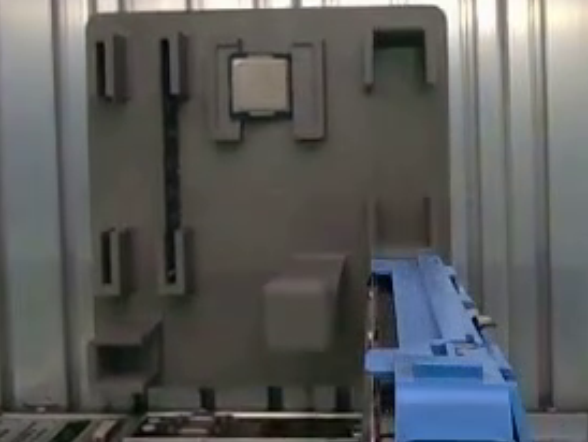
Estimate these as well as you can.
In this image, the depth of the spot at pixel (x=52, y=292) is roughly 21 in.
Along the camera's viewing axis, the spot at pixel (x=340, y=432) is 18 in out.
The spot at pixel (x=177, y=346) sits 20 in from the camera.
